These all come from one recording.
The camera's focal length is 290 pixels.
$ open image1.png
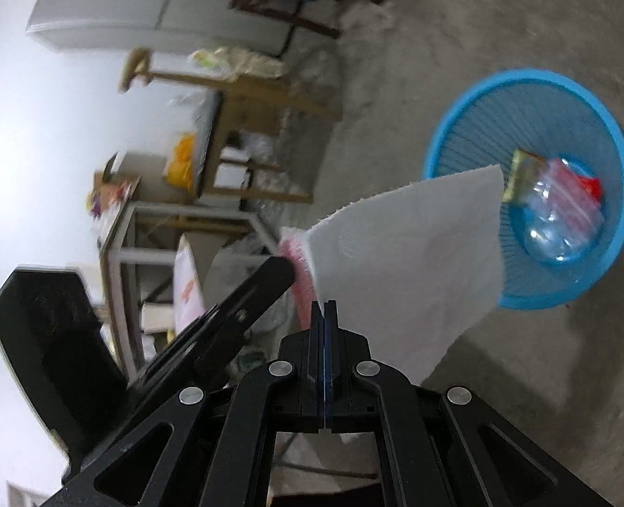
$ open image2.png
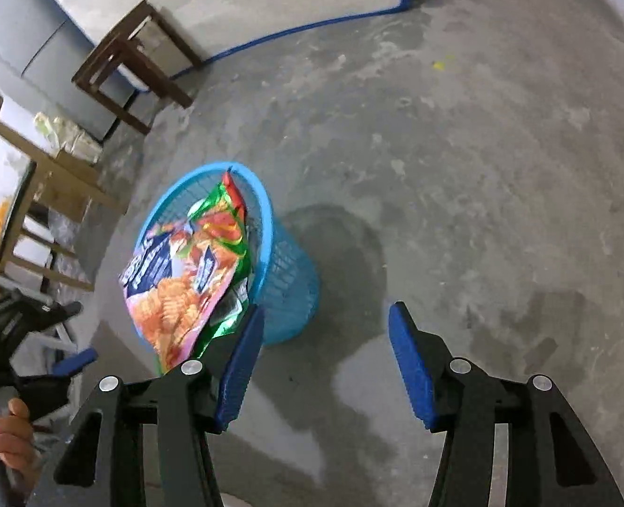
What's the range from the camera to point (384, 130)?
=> 0.514 m.
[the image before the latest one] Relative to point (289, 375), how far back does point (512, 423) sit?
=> 0.293 m.
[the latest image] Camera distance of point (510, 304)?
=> 0.346 m.
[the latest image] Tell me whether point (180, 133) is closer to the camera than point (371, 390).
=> No.
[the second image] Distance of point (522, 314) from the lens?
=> 0.334 m.
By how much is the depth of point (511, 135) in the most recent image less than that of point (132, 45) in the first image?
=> 0.788 m.
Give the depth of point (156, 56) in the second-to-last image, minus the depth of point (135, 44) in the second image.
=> 0.796 m.
